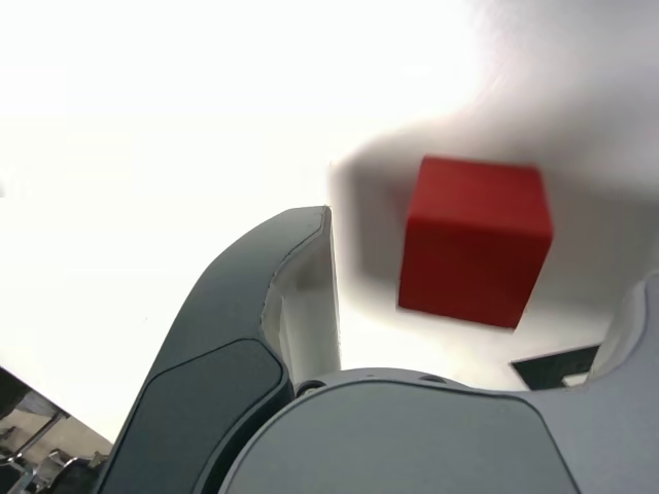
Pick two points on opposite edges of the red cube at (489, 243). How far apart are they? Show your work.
Actual size ≈ 3.6 cm
Edge pixels: (406, 233), (547, 250)
Size in the image = √((547 − 406)² + (250 − 233)²) = 142 px
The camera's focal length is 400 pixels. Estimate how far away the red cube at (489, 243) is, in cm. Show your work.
Depth = focal length × actual size ÷ size in the image = 400 × 3.6 ÷ 142 = 10.1 cm
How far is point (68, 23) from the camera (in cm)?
15.3
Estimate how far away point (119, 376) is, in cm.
34.3
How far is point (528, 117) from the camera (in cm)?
12.7
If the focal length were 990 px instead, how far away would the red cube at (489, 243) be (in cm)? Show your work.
Depth = focal length × actual size ÷ size in the image = 990 × 3.6 ÷ 142 = 25.1 cm
